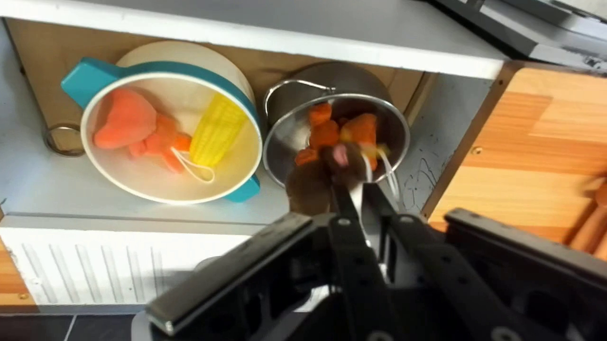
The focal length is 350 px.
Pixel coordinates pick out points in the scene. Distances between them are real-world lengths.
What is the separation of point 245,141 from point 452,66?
159mm

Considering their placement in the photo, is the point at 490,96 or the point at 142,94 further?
the point at 142,94

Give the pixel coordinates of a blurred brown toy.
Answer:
[319, 178]

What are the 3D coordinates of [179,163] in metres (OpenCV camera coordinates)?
(-0.107, -0.007, 0.303)

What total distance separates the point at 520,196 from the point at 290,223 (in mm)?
233

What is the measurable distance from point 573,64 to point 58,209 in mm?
376

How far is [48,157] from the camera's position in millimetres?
298

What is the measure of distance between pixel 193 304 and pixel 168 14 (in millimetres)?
157

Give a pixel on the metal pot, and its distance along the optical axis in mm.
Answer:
[358, 81], 274 mm

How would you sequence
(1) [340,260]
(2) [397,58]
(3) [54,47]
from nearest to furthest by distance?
(1) [340,260] → (2) [397,58] → (3) [54,47]

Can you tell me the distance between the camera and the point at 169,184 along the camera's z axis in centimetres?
29.2

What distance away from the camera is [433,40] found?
23.7cm

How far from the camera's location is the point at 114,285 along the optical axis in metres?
0.301

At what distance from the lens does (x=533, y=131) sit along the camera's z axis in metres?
0.234

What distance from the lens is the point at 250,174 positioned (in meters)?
0.281

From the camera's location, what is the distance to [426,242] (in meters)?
0.109

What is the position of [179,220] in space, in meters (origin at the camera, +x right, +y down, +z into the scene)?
(-0.099, 0.040, 0.279)

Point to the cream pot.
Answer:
(185, 53)

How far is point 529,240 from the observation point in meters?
0.108

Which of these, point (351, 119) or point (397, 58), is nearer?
point (397, 58)
